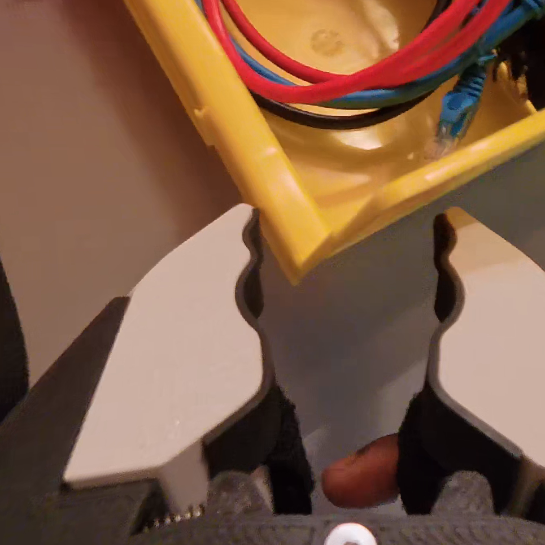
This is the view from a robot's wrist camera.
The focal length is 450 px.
So how far away from us is the spot at 301,33 in this picture in millimetres?
211 mm.
depth from camera for the spot at 490,325
Use millimetres.
80 mm.
How far is the spot at 519,174 to the spot at 119,107 in millimetres?
184 mm.
